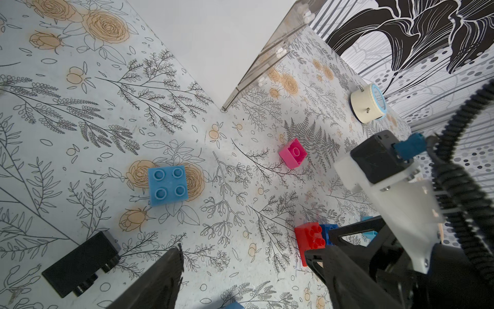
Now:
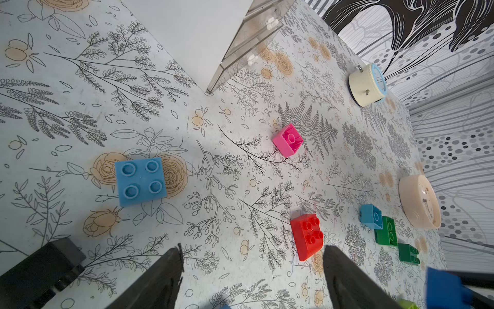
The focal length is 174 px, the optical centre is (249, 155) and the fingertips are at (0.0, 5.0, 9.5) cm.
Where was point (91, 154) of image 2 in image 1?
[127, 161]
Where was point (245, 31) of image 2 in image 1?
[258, 61]
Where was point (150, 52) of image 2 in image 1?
[176, 75]
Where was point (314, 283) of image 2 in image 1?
[316, 289]
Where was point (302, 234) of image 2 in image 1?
[305, 240]
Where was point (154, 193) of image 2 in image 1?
[179, 196]
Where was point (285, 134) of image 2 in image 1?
[290, 148]
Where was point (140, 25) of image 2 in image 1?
[169, 53]
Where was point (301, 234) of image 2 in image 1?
[305, 240]
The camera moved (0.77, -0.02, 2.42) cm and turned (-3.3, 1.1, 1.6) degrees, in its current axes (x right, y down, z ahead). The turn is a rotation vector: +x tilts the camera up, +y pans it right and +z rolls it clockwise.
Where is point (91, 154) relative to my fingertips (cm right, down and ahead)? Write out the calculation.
Match in image 1: (127, 161)
Lens distortion: small
Without the rotation = (127, 161) rotated by (3.3, -1.1, -1.6) degrees = (122, 154)
Parallax in x = 122 − 91 = 31 px
Pixels from centre = 122 − 249 = -127 px
Depth = (focal length × move right − pixels from centre × move ahead) / parallax = (174 × 0.77 − (-127) × 2.42) / 31 = (133.98 − (-307.34)) / 31 = 441.32 / 31 = 14.2 cm
Right of the camera = (x − centre x) × depth / focal length = (91 − 249) × 14.2 / 174 = -12.9 cm
Down from the camera = (y − centre y) × depth / focal length = (154 − 155) × 14.2 / 174 = -0.1 cm
Offset = (right, down, depth) − fingertips = (-12.9, -0.1, 14.2) − (0.0, 5.0, 9.5) = (-12.9, -5.1, 4.7) cm
Would the fingertips close on that exact spot? no
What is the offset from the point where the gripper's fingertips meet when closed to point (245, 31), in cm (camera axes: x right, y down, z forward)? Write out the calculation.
Match in image 1: (258, 61)
Lens distortion: small
Without the rotation = (258, 61) rotated by (3.3, -1.1, -1.6) degrees = (252, 48)
Parallax in y = 48 − 31 = 17 px
Pixels from centre = 48 − 155 = -107 px
Depth = (focal length × move down − pixels from centre × move ahead) / parallax = (174 × (-0.02) − (-107) × 2.42) / 17 = (-3.48 − (-258.94)) / 17 = 255.46 / 17 = 15.0 cm
Right of the camera ≈ -0.4 cm
Down from the camera ≈ -9.9 cm
Offset = (right, down, depth) − fingertips = (-0.4, -9.9, 15.0) − (0.0, 5.0, 9.5) = (-0.4, -14.9, 5.5) cm
Would the fingertips close on that exact spot? no
